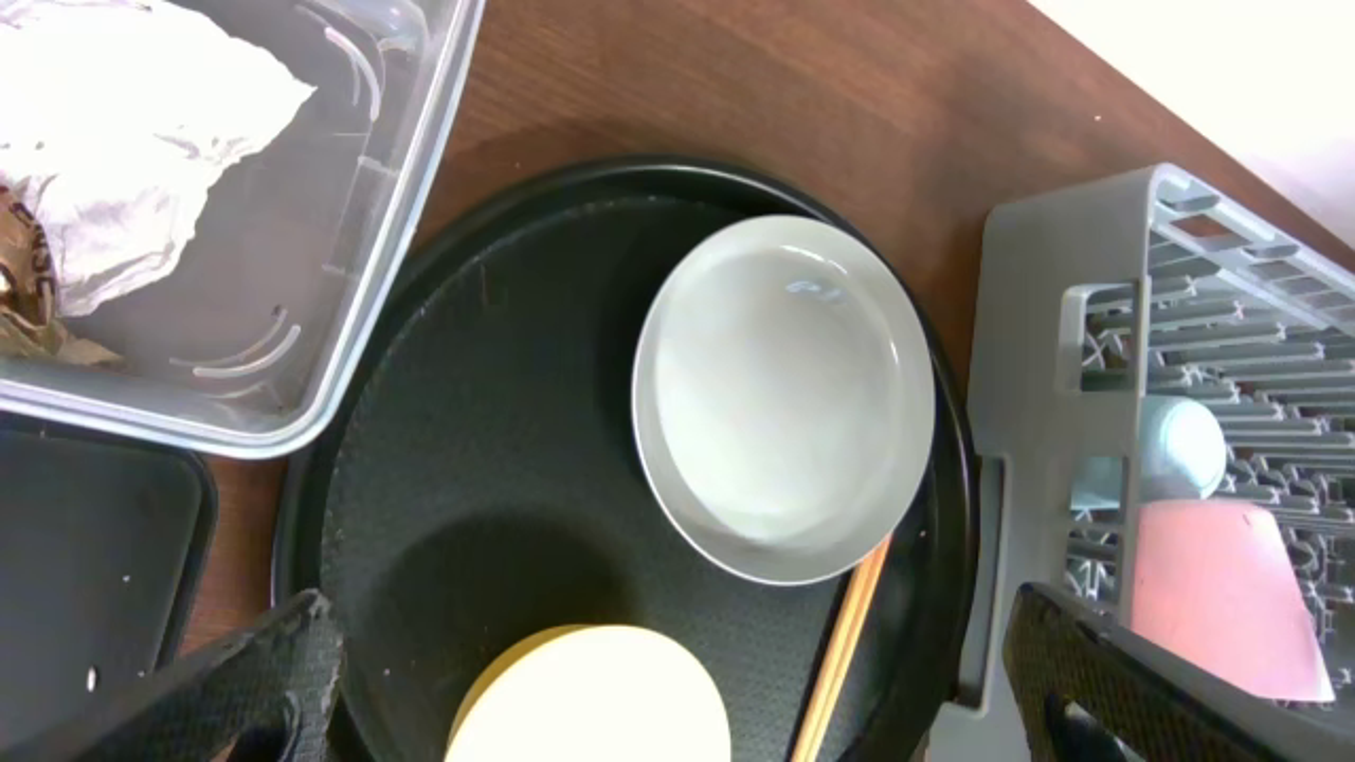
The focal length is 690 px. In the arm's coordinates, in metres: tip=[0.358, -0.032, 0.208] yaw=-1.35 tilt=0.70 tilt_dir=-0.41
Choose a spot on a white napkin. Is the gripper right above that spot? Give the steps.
White napkin: at (128, 128)
Where the gripper would land: (447, 502)
Offset right in the image ≈ -0.110 m
Offset up in the image ≈ 0.125 m
Image right, in the arm's axes = (cos(yaw), sin(yaw)) = (cos(-1.35), sin(-1.35)) = (0.219, -0.976)
Image up, in the arm's axes = (-sin(yaw), cos(yaw)) = (0.976, 0.219)
Move = offset right × image right + offset up × image up = -0.110 × (0.219, -0.976) + 0.125 × (0.976, 0.219) = (0.098, 0.135) m
Target = tip + move = (0.358, -0.032) + (0.098, 0.135) = (0.456, 0.103) m
Distance to move = √(0.098² + 0.135²) = 0.167 m
Lined up (within 0.02 m)? 0.167 ≥ 0.02, so no
